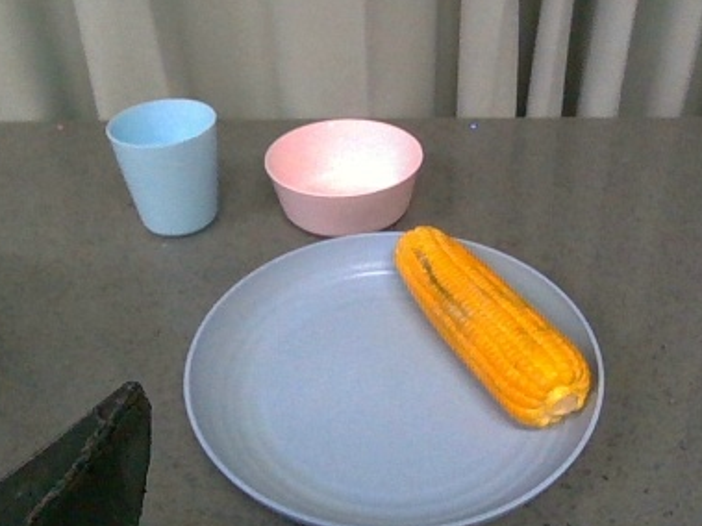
Question: If one sentence says the corn is not left of centre and another says the corn is not right of centre, which sentence is correct, the second or the first? Return JSON.
Answer: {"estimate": "the first"}

Question: If I add a logo on one half, which half keeps it off the corn, left or right? Return JSON.
Answer: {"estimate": "left"}

